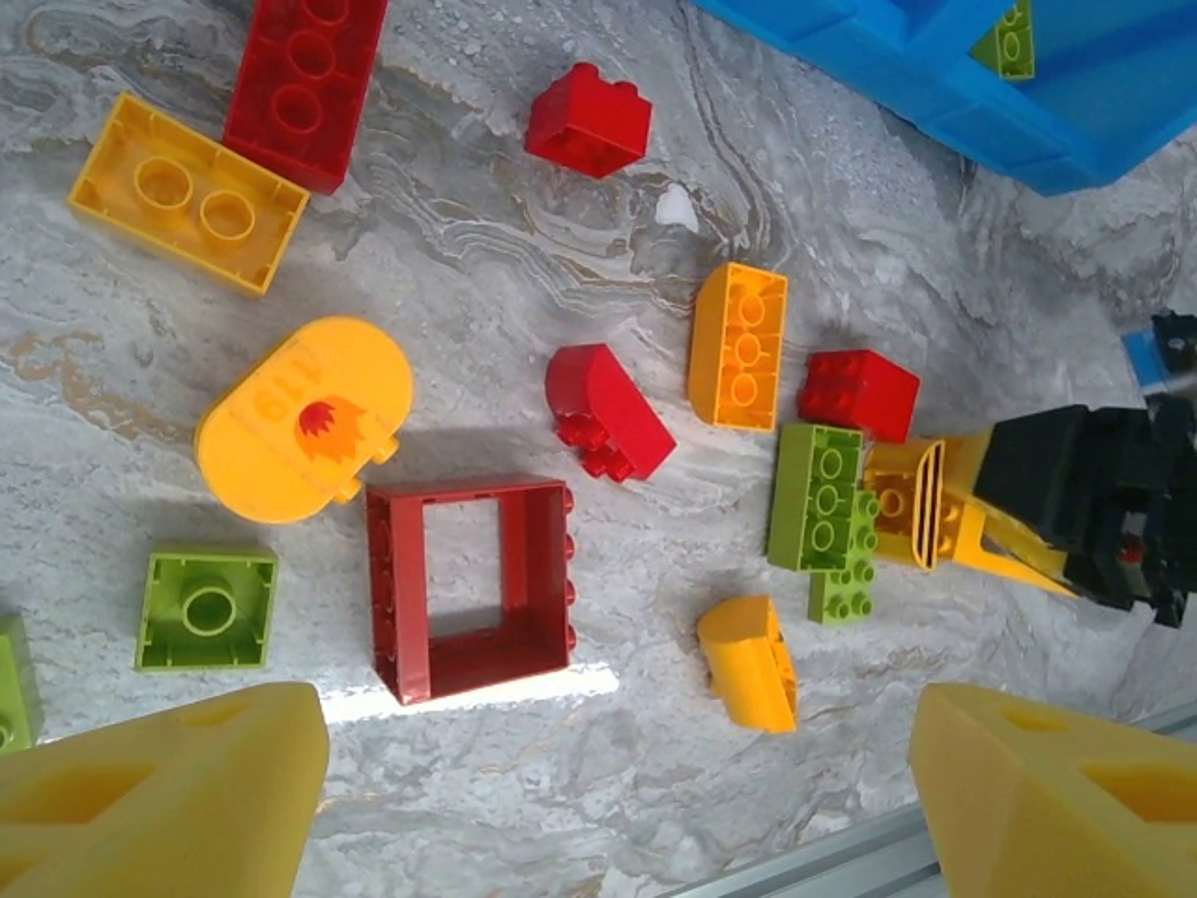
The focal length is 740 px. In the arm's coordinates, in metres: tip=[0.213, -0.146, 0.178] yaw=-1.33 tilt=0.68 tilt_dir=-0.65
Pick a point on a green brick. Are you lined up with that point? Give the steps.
Green brick: pixel (210, 597)
Spot straight below the gripper: (342, 544)
Error right in the picture ~ -0.039 m
Error up in the picture ~ -0.009 m
Picture right, in the arm's axes = (cos(yaw), sin(yaw)) = (cos(-1.33), sin(-1.33)) = (0.238, -0.971)
Picture up, in the arm's axes = (-sin(yaw), cos(yaw)) = (0.971, 0.238)
Move = error right * picture right + error up * picture up = -0.039 * (0.238, -0.971) + (-0.009) * (0.971, 0.238) = (-0.018, 0.036) m
Target = tip + move = (0.213, -0.146) + (-0.018, 0.036) = (0.195, -0.110) m
Distance to move = sqrt((-0.018)**2 + 0.036**2) = 0.040 m
Lined up (within 0.02 m)? 0.040 >= 0.02, so no
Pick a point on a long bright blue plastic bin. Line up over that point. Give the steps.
Long bright blue plastic bin: pixel (1108, 98)
Spot straight below the gripper: (342, 544)
Error right in the picture ~ 0.351 m
Error up in the picture ~ 0.196 m
Picture right, in the arm's axes = (cos(yaw), sin(yaw)) = (cos(-1.33), sin(-1.33)) = (0.238, -0.971)
Picture up, in the arm's axes = (-sin(yaw), cos(yaw)) = (0.971, 0.238)
Move = error right * picture right + error up * picture up = 0.351 * (0.238, -0.971) + 0.196 * (0.971, 0.238) = (0.274, -0.294) m
Target = tip + move = (0.213, -0.146) + (0.274, -0.294) = (0.487, -0.440) m
Distance to move = sqrt(0.274**2 + (-0.294)**2) = 0.402 m
Lined up before the move (within 0.02 m)? 0.402 >= 0.02, so no
